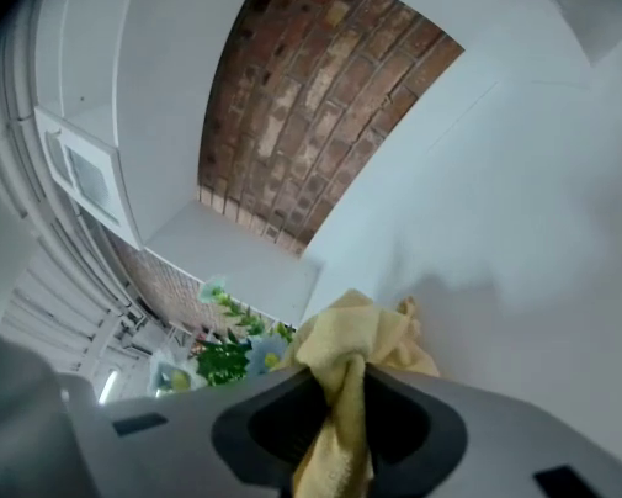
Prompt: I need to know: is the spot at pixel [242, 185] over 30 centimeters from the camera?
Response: yes

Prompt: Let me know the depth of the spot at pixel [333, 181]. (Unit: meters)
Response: 0.523 meters

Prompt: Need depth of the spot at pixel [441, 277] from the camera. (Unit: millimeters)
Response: 152 millimeters

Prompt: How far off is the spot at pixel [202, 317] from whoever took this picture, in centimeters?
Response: 185.6 centimeters

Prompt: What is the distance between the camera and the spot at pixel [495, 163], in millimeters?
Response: 142 millimeters

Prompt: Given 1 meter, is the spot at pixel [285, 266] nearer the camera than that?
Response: yes

